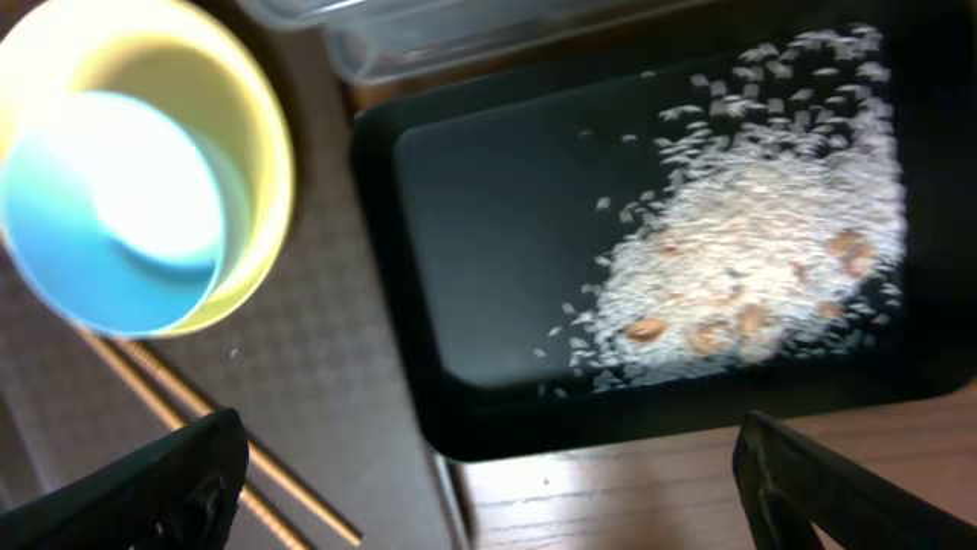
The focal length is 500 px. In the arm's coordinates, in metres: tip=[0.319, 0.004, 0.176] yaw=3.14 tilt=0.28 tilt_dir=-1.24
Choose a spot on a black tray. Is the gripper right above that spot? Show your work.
Black tray: pixel (483, 174)
Where the gripper would land: (517, 283)
Gap right in the picture ≈ -0.019 m
Gap up in the picture ≈ 0.060 m
Picture right, in the arm's axes = (cos(yaw), sin(yaw)) = (cos(3.14), sin(3.14)) = (-1.000, 0.002)
Picture up, in the arm's axes = (-sin(yaw), cos(yaw)) = (-0.002, -1.000)
Move = gap right × picture right + gap up × picture up = -0.019 × (-1.000, 0.002) + 0.060 × (-0.002, -1.000) = (0.019, -0.060) m
Target = tip + move = (0.319, 0.004) + (0.019, -0.060) = (0.338, -0.056) m
Distance to move = √(0.019² + (-0.060)²) = 0.063 m
Lined up (within 0.02 m)? 0.063 ≥ 0.02, so no
